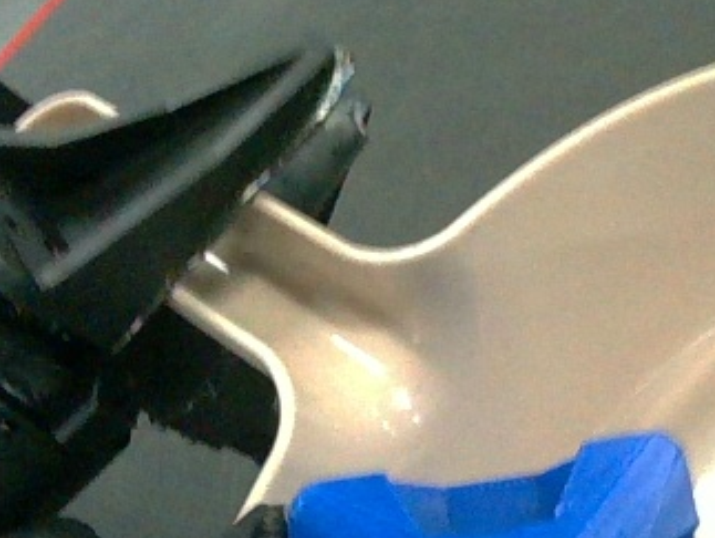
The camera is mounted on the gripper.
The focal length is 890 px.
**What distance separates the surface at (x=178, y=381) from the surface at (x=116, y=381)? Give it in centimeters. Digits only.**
1.2

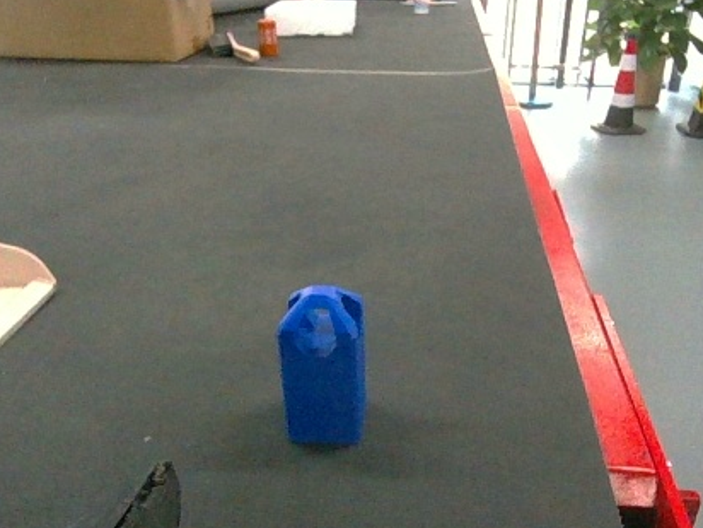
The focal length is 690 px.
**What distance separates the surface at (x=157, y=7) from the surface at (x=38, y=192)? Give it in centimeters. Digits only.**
85.4

